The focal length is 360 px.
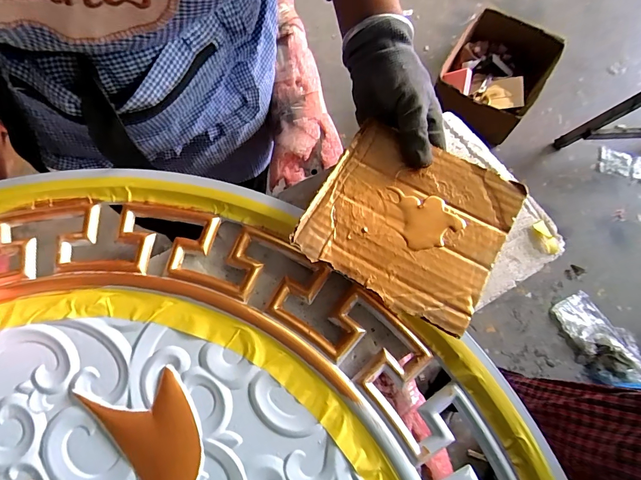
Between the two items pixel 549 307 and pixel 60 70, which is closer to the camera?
pixel 60 70

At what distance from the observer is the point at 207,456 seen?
11.19 inches

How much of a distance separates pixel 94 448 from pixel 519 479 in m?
0.343

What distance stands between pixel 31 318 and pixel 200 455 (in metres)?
0.189

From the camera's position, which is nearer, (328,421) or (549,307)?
(328,421)

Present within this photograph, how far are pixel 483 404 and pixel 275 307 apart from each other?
0.195 m

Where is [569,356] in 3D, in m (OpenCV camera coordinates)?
(0.906, 0.424, 1.302)

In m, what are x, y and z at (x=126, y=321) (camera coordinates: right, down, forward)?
(-0.170, 0.072, 0.314)

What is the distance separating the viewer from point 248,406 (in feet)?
0.973

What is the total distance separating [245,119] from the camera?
47.8cm

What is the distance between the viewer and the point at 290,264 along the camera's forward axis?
1.130 ft

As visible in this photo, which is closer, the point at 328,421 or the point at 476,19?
the point at 328,421

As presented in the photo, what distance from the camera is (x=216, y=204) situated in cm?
34.6

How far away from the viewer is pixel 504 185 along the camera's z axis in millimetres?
319

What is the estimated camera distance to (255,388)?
301 mm

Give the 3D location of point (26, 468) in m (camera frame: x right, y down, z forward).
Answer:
(-0.227, 0.176, 0.277)

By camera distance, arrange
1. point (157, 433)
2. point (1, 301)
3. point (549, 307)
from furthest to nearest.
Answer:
point (549, 307) → point (1, 301) → point (157, 433)

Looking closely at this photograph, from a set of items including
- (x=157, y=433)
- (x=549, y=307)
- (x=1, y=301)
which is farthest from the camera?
(x=549, y=307)

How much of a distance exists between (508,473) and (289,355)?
0.666ft

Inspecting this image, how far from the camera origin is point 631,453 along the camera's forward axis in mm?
361

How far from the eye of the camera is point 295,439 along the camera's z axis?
291 millimetres

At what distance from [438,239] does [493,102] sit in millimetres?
1100
